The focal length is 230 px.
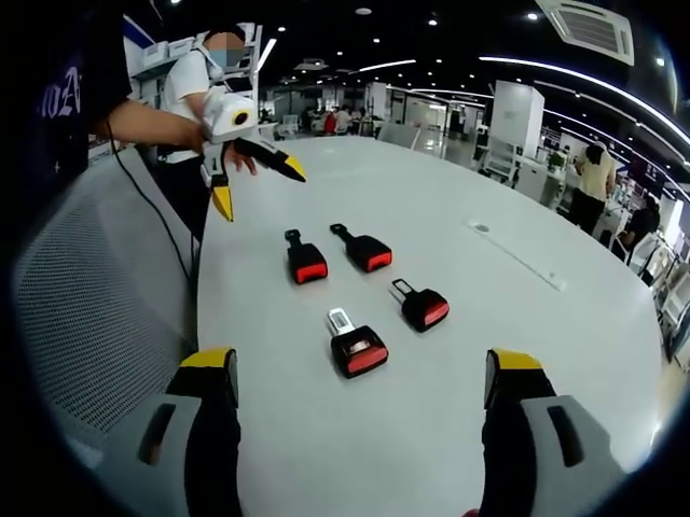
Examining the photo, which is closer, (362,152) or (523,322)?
(523,322)

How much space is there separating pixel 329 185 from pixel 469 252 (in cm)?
48.5

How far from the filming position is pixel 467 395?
0.20 meters

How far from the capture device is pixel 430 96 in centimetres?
554.2

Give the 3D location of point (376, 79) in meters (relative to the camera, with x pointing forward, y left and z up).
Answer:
(5.732, -0.759, 5.752)

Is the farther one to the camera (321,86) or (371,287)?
(321,86)

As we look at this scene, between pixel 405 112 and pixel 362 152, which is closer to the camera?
pixel 362 152

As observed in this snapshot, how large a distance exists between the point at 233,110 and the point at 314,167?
0.73 m

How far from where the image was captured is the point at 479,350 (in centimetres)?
25.2

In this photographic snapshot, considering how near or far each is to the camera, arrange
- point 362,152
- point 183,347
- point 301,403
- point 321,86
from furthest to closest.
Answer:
point 321,86
point 362,152
point 183,347
point 301,403

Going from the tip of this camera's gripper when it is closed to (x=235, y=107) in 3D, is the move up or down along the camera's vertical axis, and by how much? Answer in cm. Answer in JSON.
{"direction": "up", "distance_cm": 25.9}

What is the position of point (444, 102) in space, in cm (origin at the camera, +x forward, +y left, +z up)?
(549.3, -282.6, 477.4)

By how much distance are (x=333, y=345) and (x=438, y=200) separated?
59.5 cm

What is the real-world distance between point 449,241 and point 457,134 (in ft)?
20.23

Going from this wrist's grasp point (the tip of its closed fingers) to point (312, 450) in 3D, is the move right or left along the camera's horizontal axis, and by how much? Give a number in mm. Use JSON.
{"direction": "left", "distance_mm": 42}

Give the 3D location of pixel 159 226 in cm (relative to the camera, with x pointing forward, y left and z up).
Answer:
(28.6, 33.4, 5.2)

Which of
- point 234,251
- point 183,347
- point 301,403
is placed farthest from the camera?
point 234,251

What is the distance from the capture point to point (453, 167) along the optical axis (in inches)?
44.47

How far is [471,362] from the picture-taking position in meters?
0.24

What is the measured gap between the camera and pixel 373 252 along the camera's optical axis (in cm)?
36.5

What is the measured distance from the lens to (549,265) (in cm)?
42.5

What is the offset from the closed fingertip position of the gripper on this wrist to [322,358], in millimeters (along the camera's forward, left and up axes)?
(118, 39, -54)

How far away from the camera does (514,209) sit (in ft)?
2.37

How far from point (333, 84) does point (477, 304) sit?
7.80 meters

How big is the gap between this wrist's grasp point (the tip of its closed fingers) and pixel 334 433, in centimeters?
11.9

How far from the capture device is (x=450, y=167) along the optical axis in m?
1.12

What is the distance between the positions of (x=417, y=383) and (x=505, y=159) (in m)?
3.83
